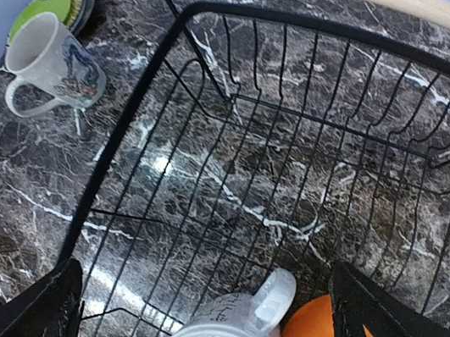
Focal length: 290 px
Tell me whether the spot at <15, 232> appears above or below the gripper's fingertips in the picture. Above.
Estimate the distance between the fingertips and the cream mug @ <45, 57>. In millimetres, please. 310 mm.
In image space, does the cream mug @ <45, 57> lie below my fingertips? No.
